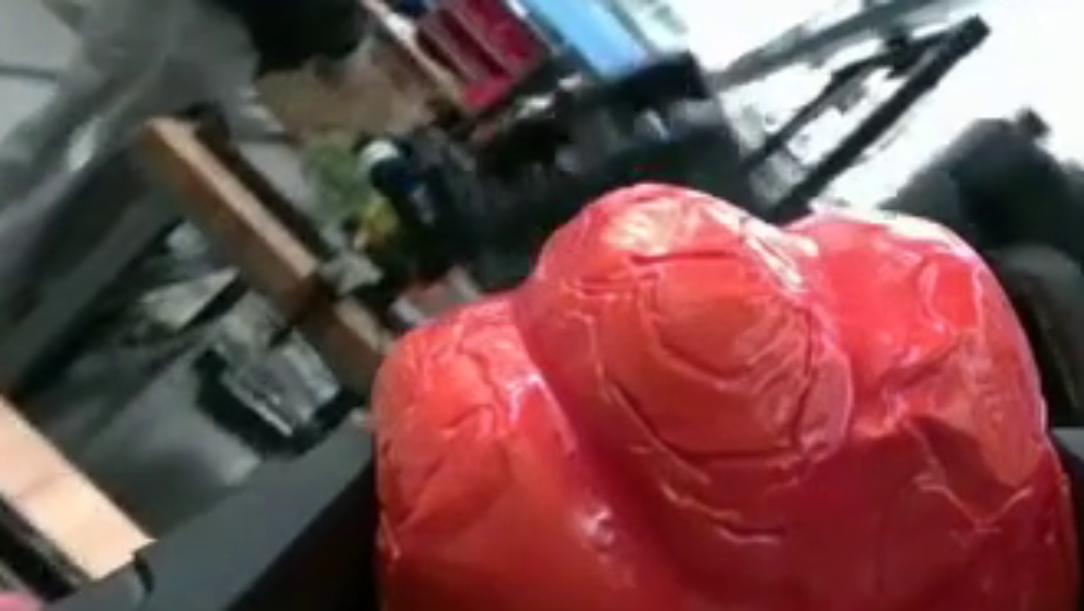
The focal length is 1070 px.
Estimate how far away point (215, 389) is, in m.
2.570
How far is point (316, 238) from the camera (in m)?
1.753
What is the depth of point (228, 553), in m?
0.075
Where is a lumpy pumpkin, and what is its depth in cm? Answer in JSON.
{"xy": [714, 517], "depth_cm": 8.3}
